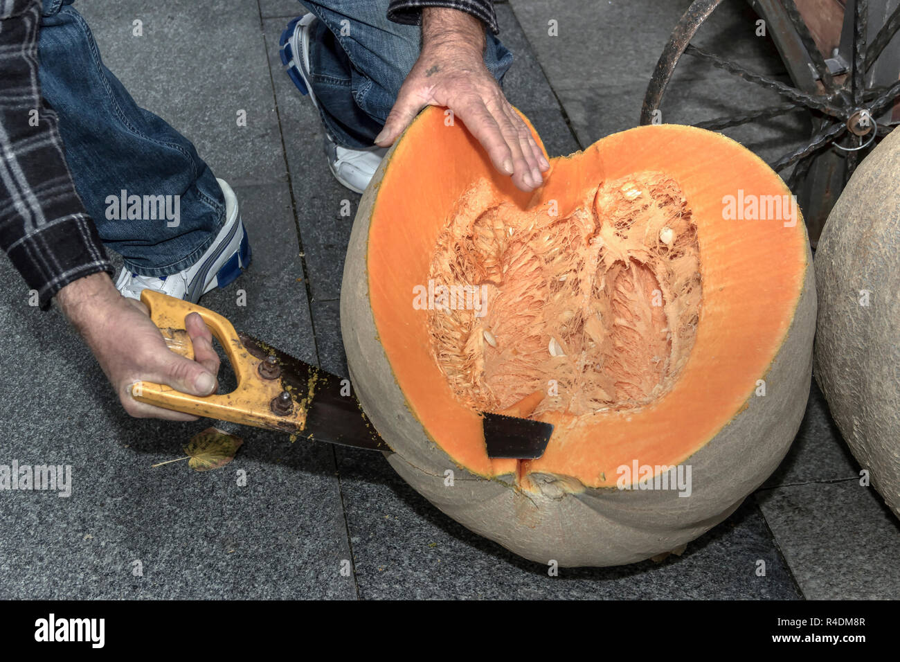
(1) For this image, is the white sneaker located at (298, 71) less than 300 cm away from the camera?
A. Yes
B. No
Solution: A
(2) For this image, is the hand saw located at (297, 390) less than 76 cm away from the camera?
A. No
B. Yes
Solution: A
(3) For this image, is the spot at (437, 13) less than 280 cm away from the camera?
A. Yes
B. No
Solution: A
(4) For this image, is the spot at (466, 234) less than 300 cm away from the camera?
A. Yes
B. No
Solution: A
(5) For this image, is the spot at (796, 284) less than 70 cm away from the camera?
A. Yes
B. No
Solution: B
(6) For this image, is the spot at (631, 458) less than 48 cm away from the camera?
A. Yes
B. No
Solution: B
